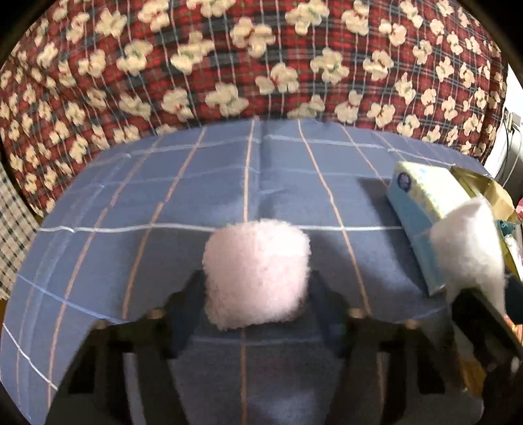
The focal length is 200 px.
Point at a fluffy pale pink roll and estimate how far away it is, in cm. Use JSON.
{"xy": [255, 263], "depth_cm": 10.6}
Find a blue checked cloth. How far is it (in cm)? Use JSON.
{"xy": [124, 238], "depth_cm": 16.8}
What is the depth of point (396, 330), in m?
0.056
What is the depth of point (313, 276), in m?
0.110
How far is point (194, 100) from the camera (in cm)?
30.5
